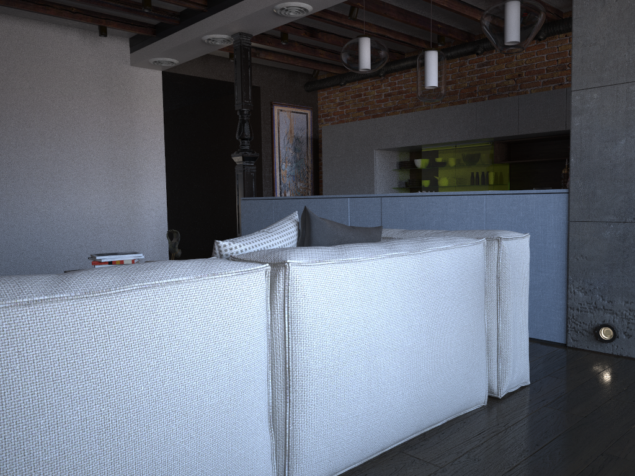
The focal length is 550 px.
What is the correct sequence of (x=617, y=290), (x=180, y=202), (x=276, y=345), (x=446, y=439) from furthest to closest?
1. (x=180, y=202)
2. (x=617, y=290)
3. (x=446, y=439)
4. (x=276, y=345)

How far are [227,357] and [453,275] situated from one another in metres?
0.96

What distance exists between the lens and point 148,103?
21.7ft

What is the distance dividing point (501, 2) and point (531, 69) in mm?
3235

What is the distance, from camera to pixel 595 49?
2.73 meters

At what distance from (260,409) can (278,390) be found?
0.33ft

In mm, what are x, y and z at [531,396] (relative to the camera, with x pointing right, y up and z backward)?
(860, -626, -2215)

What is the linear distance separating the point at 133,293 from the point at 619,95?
2526 millimetres

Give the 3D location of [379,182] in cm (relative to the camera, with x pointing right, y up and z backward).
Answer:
(78, 74, -691)

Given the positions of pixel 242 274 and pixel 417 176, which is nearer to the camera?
pixel 242 274

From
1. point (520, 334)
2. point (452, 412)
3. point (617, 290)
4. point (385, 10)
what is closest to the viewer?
point (452, 412)

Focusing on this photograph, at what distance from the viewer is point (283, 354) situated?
4.77 ft

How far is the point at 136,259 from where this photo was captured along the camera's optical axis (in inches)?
130

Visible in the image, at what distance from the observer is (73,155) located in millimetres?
6048

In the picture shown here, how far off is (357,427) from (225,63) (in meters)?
6.59

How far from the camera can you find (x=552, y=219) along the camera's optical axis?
2.95m

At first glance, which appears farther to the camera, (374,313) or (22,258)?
(22,258)

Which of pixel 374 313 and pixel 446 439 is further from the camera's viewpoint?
pixel 446 439

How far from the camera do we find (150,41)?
604cm

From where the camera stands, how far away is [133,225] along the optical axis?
21.5 ft

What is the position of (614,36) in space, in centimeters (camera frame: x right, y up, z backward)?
(144, 99, -267)

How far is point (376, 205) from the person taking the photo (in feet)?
12.6

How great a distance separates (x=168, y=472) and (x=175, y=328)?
0.99 ft
